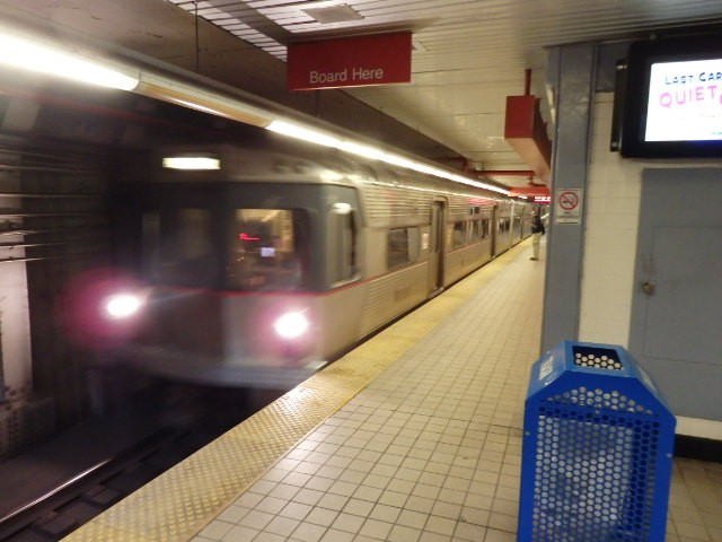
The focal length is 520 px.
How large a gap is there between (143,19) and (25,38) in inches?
86.4

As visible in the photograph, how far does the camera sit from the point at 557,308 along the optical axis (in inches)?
157

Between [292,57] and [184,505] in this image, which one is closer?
[184,505]

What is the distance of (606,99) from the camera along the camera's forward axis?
3.75 m

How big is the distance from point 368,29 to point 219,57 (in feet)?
6.13

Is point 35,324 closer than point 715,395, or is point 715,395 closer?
point 715,395

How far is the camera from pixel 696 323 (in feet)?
11.7

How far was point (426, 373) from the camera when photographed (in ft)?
17.5

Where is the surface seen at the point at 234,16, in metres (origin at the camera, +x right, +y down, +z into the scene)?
(-0.91, -1.82, 3.75)

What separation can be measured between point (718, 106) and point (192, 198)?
4267mm

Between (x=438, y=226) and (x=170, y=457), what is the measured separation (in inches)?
248

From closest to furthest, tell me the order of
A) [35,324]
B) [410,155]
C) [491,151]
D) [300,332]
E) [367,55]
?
[367,55] < [300,332] < [35,324] < [410,155] < [491,151]

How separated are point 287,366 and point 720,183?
12.5 feet

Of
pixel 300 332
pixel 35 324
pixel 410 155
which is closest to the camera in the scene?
pixel 300 332

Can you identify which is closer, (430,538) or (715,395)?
(430,538)

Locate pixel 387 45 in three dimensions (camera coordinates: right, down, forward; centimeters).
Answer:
(20, -172, 400)

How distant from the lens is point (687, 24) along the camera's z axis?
345cm

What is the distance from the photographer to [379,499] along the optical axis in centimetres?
310

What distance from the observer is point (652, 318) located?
370 cm

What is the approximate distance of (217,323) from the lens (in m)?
5.14

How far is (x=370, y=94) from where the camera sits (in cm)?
627

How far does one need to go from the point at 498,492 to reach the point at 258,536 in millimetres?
1421

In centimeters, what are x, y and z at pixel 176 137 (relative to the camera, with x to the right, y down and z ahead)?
(-231, -167, 654)
